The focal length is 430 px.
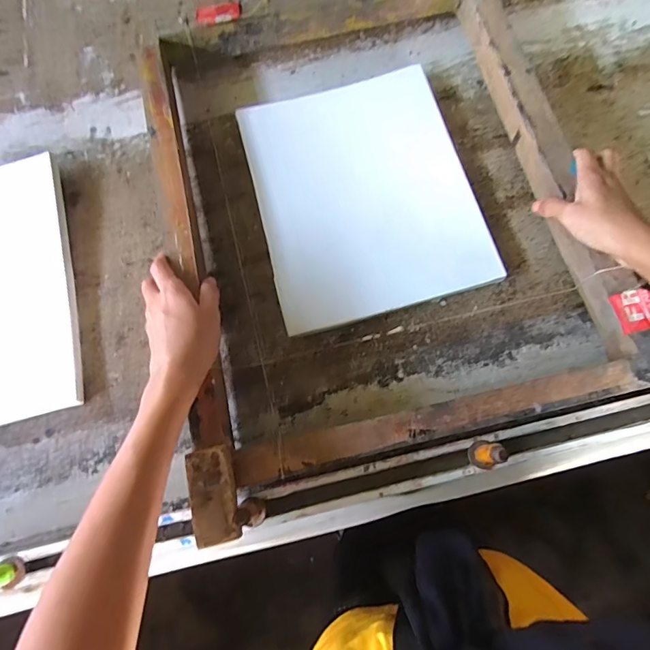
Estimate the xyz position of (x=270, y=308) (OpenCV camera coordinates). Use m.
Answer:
(-0.054, -0.016, 0.423)

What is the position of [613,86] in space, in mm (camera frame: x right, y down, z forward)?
(333, -276, 501)

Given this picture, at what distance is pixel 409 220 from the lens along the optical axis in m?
0.45

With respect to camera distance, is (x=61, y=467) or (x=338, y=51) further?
(x=338, y=51)

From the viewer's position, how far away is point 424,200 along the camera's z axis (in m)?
0.45

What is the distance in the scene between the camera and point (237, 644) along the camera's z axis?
3.431 feet

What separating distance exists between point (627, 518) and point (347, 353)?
1096 mm

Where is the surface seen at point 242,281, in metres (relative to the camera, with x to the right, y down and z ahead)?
(-0.082, -0.044, 0.432)

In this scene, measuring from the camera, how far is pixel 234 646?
1.04 metres

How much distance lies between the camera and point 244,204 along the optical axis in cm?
46.2

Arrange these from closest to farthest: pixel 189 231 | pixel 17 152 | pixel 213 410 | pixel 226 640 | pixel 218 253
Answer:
pixel 213 410
pixel 189 231
pixel 218 253
pixel 17 152
pixel 226 640

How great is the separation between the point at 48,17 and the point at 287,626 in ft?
4.15

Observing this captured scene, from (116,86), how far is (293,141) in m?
0.23

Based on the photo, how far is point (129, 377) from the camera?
0.42 m

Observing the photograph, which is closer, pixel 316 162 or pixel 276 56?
pixel 316 162

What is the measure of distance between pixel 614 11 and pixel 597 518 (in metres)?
1.09

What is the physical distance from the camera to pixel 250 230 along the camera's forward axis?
1.479 ft

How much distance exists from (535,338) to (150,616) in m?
1.33

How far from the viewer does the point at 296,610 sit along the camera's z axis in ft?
3.52

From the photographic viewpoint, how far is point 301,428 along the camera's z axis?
0.40 metres

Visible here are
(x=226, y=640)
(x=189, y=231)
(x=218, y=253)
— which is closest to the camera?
(x=189, y=231)

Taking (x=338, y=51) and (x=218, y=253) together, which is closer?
(x=218, y=253)

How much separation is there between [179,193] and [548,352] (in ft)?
1.26
